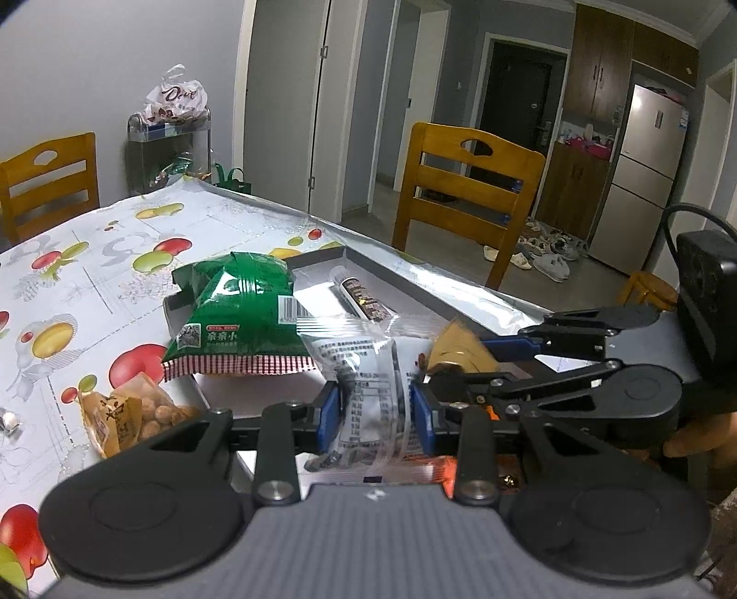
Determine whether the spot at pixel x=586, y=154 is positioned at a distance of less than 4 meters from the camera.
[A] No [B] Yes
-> [B]
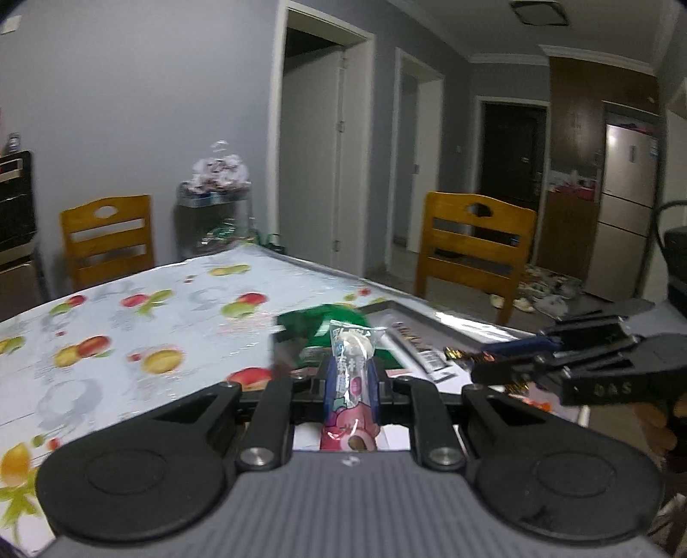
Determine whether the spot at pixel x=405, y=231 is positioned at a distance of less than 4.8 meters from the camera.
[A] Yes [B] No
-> [A]
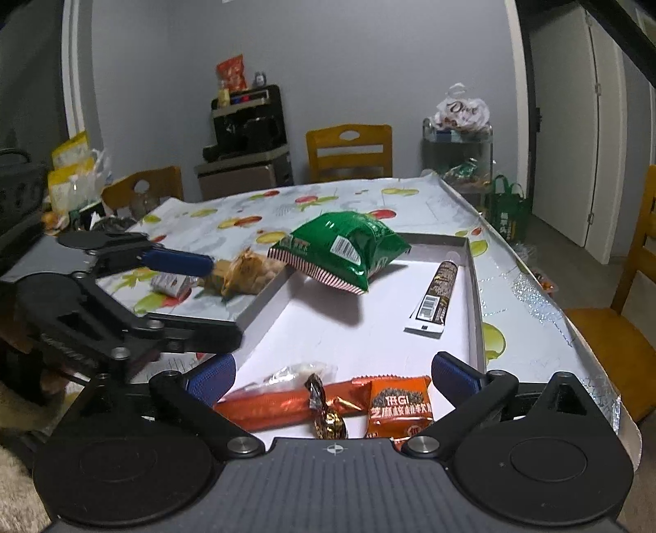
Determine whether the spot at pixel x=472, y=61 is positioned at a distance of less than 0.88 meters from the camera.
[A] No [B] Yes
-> [A]
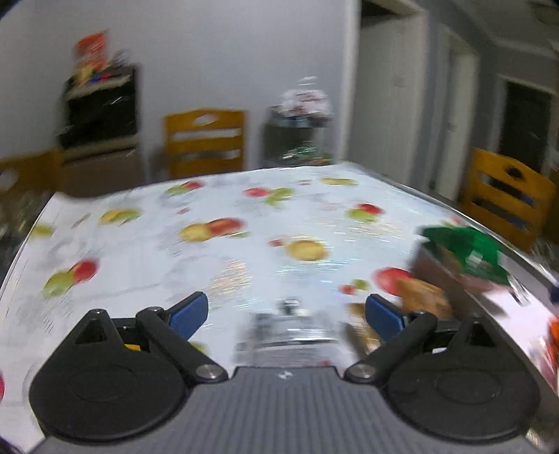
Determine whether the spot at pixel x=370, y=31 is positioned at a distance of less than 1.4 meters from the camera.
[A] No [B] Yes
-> [A]
